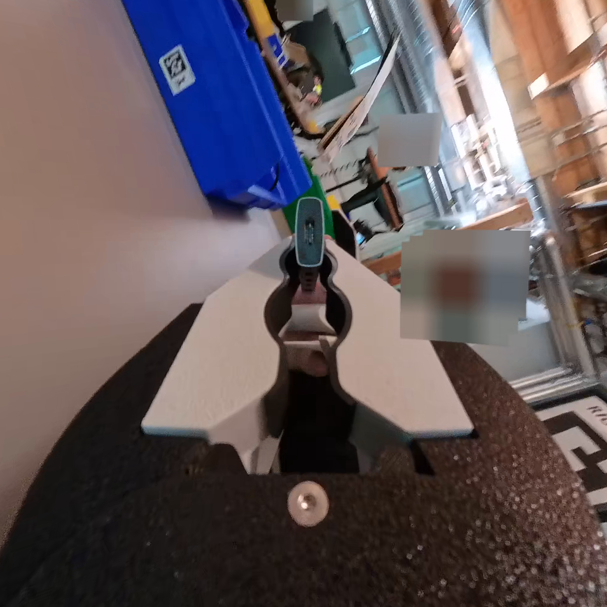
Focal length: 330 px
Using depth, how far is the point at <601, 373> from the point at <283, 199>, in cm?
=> 460.2
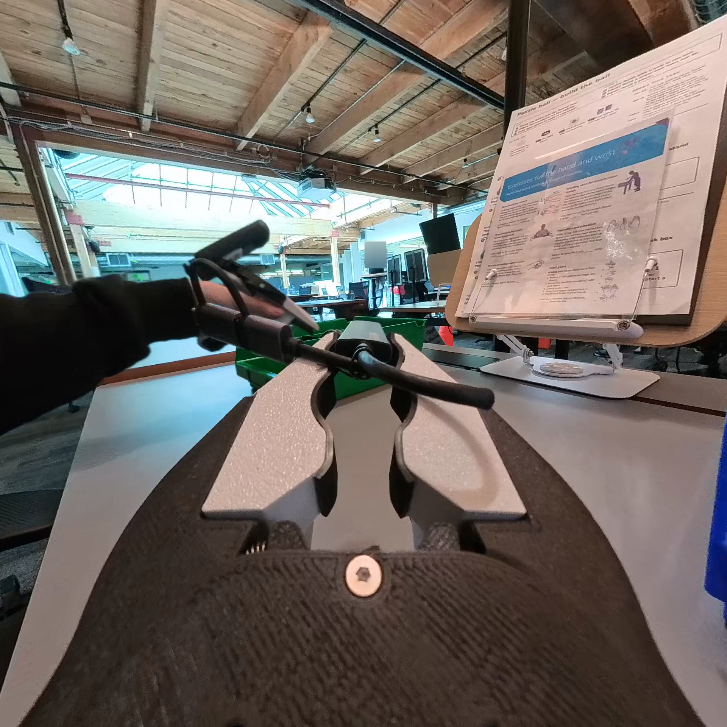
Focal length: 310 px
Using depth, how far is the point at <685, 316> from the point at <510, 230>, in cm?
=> 27.0
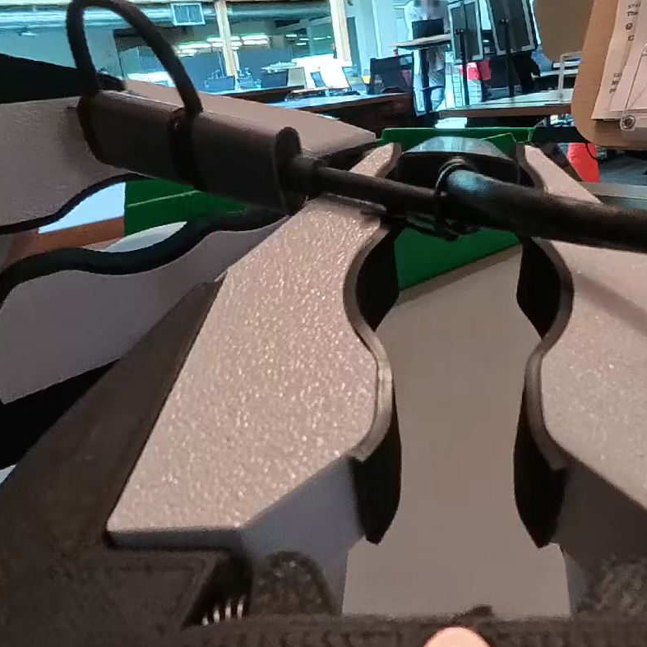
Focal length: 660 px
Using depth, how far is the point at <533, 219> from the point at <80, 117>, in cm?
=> 10.3
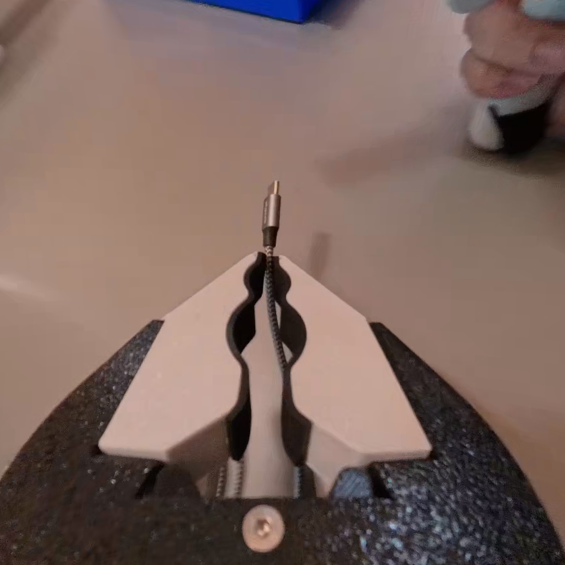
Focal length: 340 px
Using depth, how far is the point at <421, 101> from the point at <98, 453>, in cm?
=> 24.0
